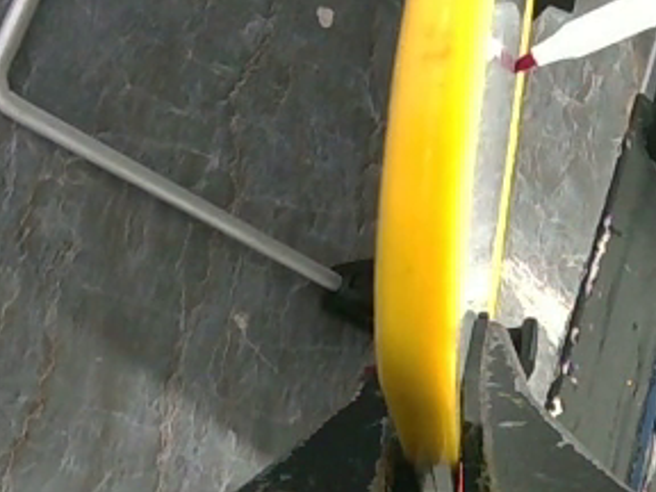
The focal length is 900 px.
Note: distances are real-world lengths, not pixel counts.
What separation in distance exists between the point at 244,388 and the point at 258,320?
18 mm

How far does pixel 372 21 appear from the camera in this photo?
0.285 metres

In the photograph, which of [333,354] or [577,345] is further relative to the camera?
[577,345]

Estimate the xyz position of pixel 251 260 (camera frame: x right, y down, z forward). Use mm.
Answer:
(-19, 4, 237)

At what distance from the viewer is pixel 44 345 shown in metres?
0.197

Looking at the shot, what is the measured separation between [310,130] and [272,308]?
5.4 centimetres

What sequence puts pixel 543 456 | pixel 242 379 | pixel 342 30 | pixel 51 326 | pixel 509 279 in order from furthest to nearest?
pixel 509 279 → pixel 342 30 → pixel 242 379 → pixel 51 326 → pixel 543 456

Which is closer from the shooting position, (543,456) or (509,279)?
(543,456)

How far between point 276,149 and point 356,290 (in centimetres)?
4.5

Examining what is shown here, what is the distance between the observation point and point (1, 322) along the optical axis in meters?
0.192

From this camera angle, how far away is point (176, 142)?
0.228m

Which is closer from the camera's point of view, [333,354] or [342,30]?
[333,354]

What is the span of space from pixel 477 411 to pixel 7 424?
11.8 centimetres

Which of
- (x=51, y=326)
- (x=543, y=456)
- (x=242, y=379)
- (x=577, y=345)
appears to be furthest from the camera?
(x=577, y=345)

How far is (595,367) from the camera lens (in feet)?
1.122

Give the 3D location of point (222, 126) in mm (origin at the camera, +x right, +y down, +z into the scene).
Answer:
(-27, -31, 238)

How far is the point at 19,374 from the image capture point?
0.192 meters

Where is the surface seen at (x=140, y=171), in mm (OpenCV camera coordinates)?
(-44, -18, 218)

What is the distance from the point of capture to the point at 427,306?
0.077 m

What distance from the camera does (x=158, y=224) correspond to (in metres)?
0.220

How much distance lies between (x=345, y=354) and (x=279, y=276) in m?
0.031

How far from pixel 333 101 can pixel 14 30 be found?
9.5 centimetres

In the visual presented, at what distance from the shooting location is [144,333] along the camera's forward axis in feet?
0.699
